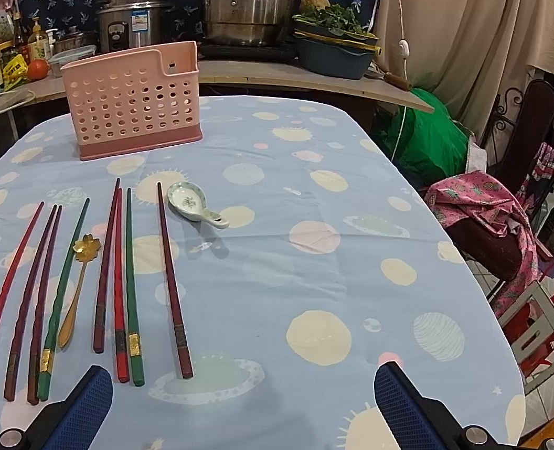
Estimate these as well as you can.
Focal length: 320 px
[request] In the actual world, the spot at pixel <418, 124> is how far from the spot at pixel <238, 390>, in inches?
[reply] 37.9 inches.
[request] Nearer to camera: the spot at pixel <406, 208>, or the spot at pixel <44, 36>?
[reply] The spot at pixel <406, 208>.
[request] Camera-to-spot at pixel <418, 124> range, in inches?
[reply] 35.9 inches.
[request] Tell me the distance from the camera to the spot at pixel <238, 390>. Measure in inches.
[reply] 7.3 inches.
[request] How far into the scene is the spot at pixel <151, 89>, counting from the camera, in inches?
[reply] 15.4 inches.
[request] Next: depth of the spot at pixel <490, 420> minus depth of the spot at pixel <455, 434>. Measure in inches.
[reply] 4.3 inches.
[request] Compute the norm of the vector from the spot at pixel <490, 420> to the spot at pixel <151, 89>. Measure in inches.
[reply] 20.2 inches.
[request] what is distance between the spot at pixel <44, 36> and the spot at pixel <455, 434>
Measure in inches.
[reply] 55.9 inches.
